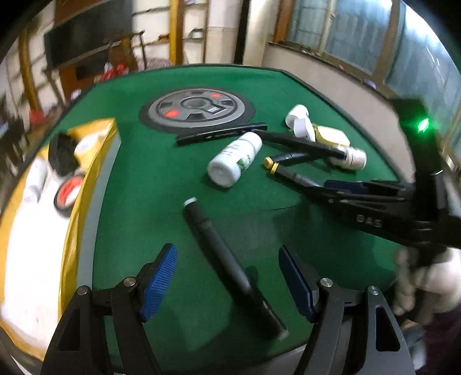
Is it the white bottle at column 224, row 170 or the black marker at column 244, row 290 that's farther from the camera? The white bottle
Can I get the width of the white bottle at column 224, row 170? About 3.1 centimetres
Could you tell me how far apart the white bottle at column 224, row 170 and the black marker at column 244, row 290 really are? About 11.2 centimetres
